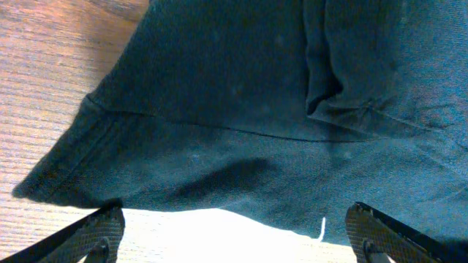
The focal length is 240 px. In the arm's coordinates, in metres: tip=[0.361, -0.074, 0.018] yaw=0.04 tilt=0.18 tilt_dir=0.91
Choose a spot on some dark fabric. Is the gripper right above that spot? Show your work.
Dark fabric: at (273, 112)
Where the gripper would land: (227, 182)
Offset right in the image ≈ 0.022 m
Offset up in the image ≈ 0.036 m
Image right, in the arm's axes = (cos(yaw), sin(yaw)) = (cos(0.04), sin(0.04)) = (0.999, 0.040)
Image up, in the arm's axes = (-sin(yaw), cos(yaw)) = (-0.040, 0.999)
Move = offset right × image right + offset up × image up = 0.022 × (0.999, 0.040) + 0.036 × (-0.040, 0.999) = (0.021, 0.037) m
Target = tip + move = (0.361, -0.074) + (0.021, 0.037) = (0.382, -0.037) m
Length of the move = √(0.021² + 0.037²) = 0.043 m
Lined up (within 0.02 m)? 0.043 ≥ 0.02, so no
